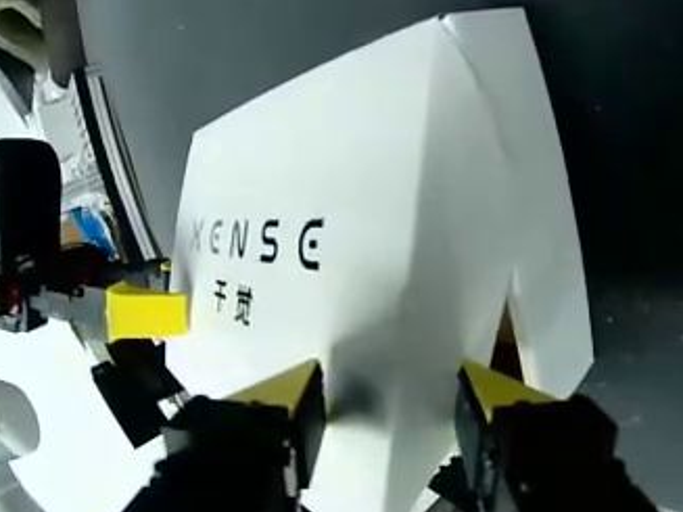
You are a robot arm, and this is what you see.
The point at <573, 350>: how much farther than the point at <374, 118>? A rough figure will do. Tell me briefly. The point at <573, 350> is farther by 27 millimetres.
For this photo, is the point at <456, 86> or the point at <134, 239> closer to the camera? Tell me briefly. Closer: the point at <456, 86>
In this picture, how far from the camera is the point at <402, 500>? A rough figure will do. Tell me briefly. It's roughly 116 millimetres from the lens.
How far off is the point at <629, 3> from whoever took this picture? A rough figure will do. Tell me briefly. Estimated at 90 millimetres.
